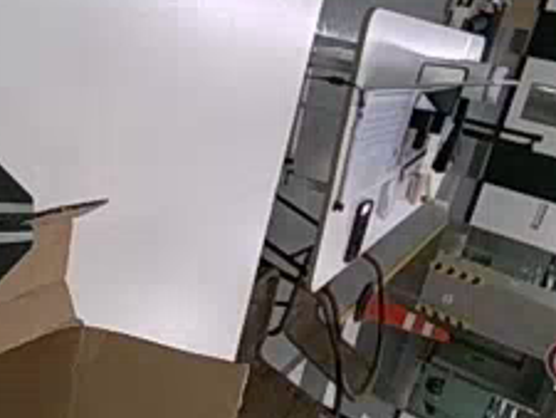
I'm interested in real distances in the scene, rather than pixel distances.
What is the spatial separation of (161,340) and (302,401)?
1.419 m

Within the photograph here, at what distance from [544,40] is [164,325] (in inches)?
403.39

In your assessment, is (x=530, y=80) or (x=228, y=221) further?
(x=530, y=80)

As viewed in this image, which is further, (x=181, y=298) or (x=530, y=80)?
(x=530, y=80)

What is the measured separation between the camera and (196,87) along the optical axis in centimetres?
41.2

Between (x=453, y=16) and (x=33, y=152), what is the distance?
4706 millimetres

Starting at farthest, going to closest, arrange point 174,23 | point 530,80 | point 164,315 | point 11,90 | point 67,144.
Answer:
1. point 530,80
2. point 164,315
3. point 174,23
4. point 67,144
5. point 11,90

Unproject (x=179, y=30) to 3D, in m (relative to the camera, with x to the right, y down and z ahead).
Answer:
(-0.070, -0.125, 0.375)

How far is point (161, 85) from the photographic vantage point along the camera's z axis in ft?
1.239

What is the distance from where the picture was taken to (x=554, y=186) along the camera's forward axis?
9465 mm

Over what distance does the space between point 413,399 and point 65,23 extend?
10.517 meters

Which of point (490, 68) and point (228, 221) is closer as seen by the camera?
point (228, 221)

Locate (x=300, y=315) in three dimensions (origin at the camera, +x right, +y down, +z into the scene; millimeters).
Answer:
(82, 416, 2084)

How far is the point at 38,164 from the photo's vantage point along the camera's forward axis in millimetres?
308

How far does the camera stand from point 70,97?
0.312 m

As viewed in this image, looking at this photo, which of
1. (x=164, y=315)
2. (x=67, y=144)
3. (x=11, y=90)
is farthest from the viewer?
(x=164, y=315)

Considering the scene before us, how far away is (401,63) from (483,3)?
13.471ft

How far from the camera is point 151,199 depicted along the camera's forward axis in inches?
16.14

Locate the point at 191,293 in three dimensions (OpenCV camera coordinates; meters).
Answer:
(-0.084, 0.081, 0.507)

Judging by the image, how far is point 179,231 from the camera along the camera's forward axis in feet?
1.492

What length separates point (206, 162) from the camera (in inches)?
18.00

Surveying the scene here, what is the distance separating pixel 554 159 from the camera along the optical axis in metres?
9.413

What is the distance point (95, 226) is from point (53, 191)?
49mm
